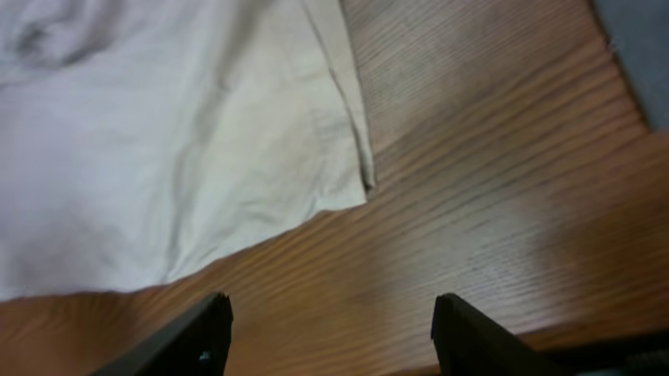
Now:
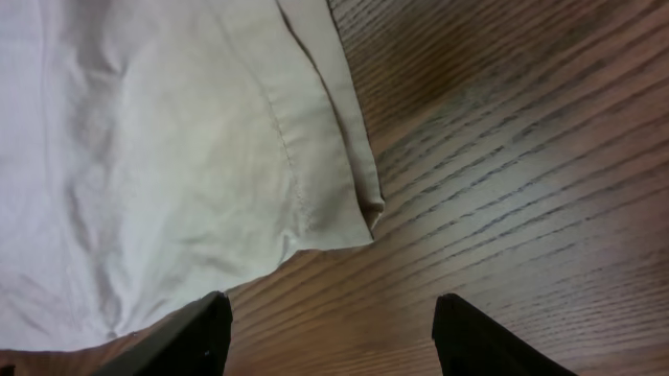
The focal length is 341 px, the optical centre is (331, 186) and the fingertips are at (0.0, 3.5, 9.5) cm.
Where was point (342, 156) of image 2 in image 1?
[354, 149]
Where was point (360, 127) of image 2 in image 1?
[366, 136]
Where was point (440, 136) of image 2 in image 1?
[410, 146]
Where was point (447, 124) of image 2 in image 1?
[415, 139]
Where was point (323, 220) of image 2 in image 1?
[339, 187]
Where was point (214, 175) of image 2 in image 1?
[272, 158]
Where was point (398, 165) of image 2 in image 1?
[385, 162]
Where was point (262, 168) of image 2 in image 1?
[304, 154]
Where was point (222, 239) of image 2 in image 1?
[268, 201]
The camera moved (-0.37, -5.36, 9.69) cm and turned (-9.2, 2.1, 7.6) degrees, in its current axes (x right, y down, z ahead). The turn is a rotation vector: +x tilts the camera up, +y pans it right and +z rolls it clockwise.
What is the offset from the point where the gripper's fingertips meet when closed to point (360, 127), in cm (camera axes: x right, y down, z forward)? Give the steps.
Match in image 1: (366, 136)
Lens distortion: small
Corrected for the turn = (366, 136) rotated by (9.2, -2.1, -7.6) degrees = (344, 75)
Parallax in y = 75 - 127 = -52 px
Pixels from centre = 75 - 186 = -111 px
Depth = (focal length × move down - pixels from centre × move ahead) / parallax = (341 × (-5.36) - (-111) × 9.69) / (-52) = (-1827.76 - (-1075.59)) / (-52) = -752.17 / (-52) = 14.5 cm
Right of the camera = (x - centre x) × depth / focal length = (360 - 331) × 14.5 / 341 = 1.2 cm
Down from the camera = (y - centre y) × depth / focal length = (127 - 186) × 14.5 / 341 = -2.5 cm
Offset = (right, down, depth) - fingertips = (1.2, -2.5, 14.5) - (0.0, 3.5, 9.5) = (1.2, -6.0, 5.0) cm
If I closed now, would that point be between the fingertips? no
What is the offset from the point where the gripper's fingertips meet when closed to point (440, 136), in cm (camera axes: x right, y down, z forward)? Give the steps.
Match in image 1: (410, 146)
Lens distortion: small
Corrected for the turn = (410, 146) rotated by (9.2, -2.1, -7.6) degrees = (390, 80)
Parallax in y = 80 - 136 = -56 px
Pixels from centre = 80 - 186 = -106 px
Depth = (focal length × move down - pixels from centre × move ahead) / parallax = (341 × (-5.36) - (-106) × 9.69) / (-56) = (-1827.76 - (-1027.14)) / (-56) = -800.62 / (-56) = 14.3 cm
Right of the camera = (x - centre x) × depth / focal length = (440 - 331) × 14.3 / 341 = 4.6 cm
Down from the camera = (y - centre y) × depth / focal length = (136 - 186) × 14.3 / 341 = -2.1 cm
Offset = (right, down, depth) - fingertips = (4.6, -2.1, 14.3) - (0.0, 3.5, 9.5) = (4.6, -5.6, 4.8) cm
If I closed now, would that point be between the fingertips? no
